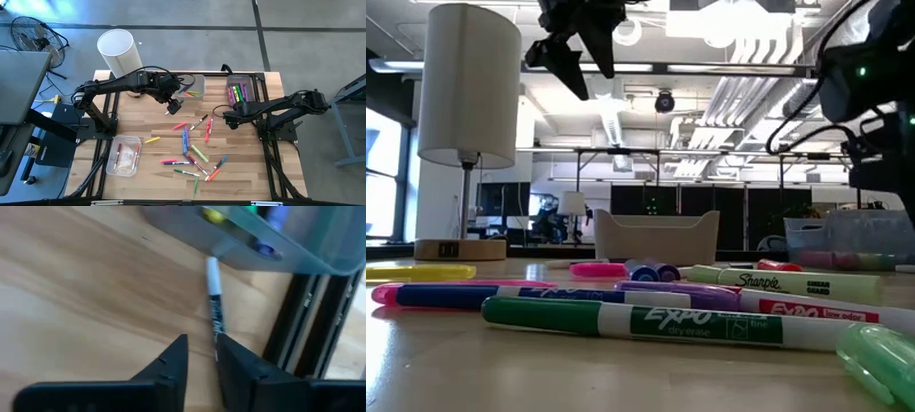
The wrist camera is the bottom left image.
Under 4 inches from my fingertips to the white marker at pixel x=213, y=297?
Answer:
Yes
